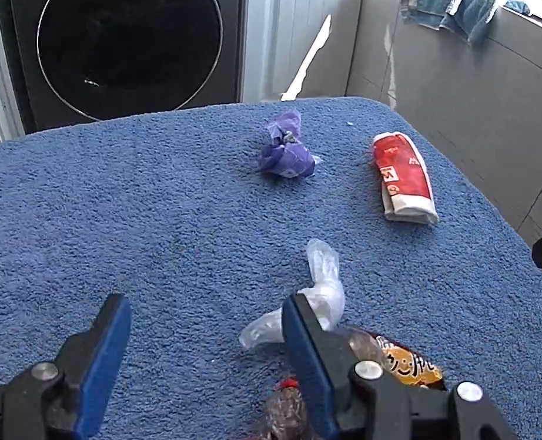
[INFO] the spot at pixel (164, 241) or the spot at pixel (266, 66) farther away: the spot at pixel (266, 66)
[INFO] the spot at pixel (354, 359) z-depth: 3 inches
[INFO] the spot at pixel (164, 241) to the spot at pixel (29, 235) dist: 5 inches
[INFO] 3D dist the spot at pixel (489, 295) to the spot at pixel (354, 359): 11 inches
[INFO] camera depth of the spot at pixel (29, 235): 10 inches
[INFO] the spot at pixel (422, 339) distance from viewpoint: 10 inches
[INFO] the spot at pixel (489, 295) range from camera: 11 inches
